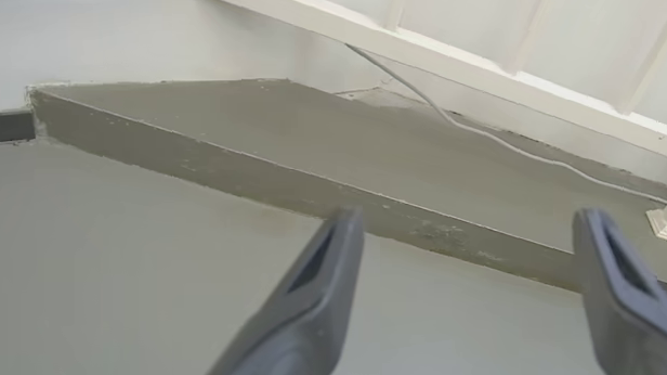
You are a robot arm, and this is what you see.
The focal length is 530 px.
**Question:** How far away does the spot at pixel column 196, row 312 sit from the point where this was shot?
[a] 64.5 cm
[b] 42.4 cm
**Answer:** a

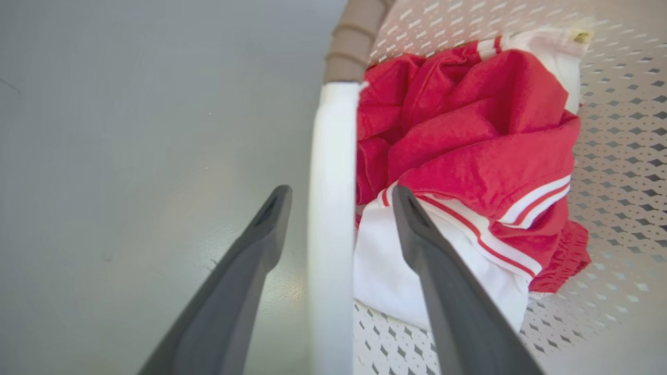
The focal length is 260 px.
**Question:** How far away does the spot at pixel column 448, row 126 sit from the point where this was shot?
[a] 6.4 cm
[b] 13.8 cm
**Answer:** b

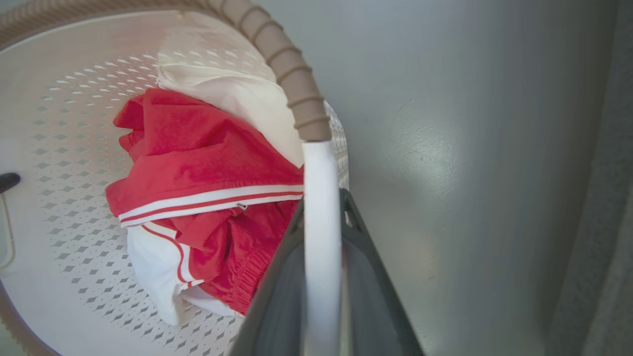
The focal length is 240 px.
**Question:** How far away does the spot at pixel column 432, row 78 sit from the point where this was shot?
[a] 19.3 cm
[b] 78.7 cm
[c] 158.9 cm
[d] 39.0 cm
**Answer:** a

